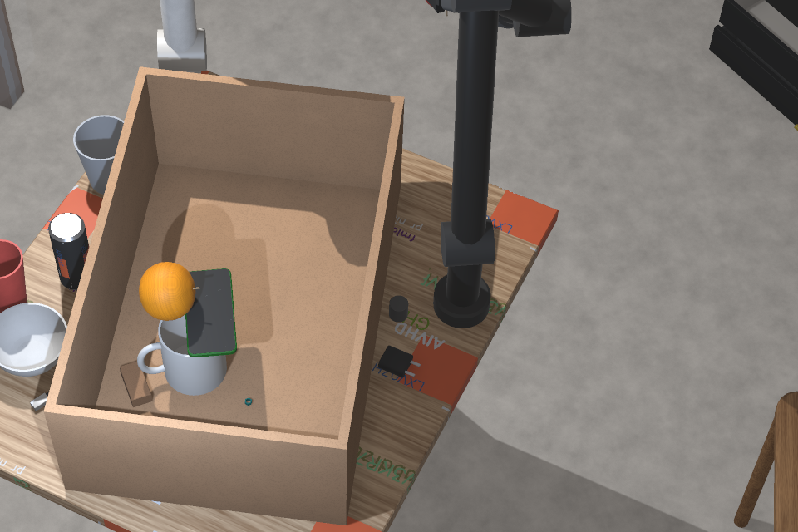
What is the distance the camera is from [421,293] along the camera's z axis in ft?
8.943

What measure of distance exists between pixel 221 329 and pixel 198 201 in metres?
0.338

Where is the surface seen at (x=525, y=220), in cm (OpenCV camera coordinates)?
(19.9, -7.1, 280.8)

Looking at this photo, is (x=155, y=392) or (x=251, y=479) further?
(x=155, y=392)

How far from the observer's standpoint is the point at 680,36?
13.846ft

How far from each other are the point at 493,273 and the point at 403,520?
892mm

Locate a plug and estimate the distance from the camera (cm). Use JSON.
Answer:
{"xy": [39, 401], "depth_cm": 259.0}

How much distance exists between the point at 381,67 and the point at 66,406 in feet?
6.397

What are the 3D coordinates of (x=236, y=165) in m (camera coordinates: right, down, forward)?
(-0.257, -0.158, 2.829)

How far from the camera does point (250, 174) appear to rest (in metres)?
2.842

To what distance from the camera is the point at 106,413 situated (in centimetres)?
234.1

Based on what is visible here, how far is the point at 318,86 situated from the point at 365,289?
5.611 feet

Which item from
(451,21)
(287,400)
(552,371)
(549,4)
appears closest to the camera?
(549,4)

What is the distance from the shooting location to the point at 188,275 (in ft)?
8.272

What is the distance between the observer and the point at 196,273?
102.05 inches

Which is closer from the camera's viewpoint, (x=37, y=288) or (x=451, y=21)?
(x=37, y=288)

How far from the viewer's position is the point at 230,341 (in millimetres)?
2528

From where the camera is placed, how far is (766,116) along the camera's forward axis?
4.088 m
